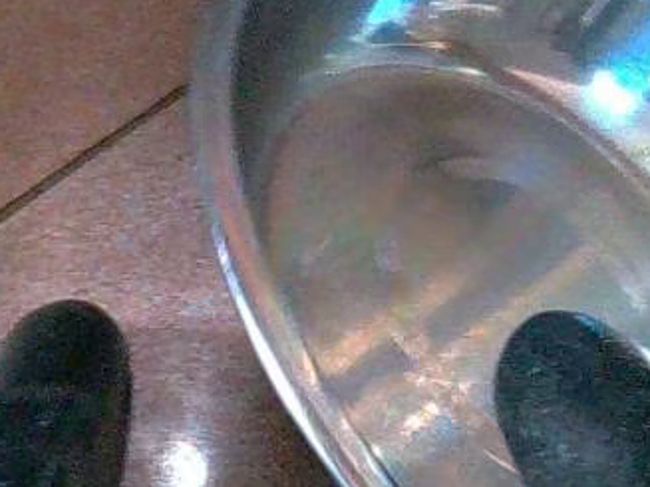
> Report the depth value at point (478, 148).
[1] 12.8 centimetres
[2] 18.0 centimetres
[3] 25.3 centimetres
2
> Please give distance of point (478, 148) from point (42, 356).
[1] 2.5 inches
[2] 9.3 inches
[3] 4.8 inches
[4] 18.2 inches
3
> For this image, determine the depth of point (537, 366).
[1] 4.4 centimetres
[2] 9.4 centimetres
2
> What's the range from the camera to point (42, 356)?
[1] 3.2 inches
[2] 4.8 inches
1
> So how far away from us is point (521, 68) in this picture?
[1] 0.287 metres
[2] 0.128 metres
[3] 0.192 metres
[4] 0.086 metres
3
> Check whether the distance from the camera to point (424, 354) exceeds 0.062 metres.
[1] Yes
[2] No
1
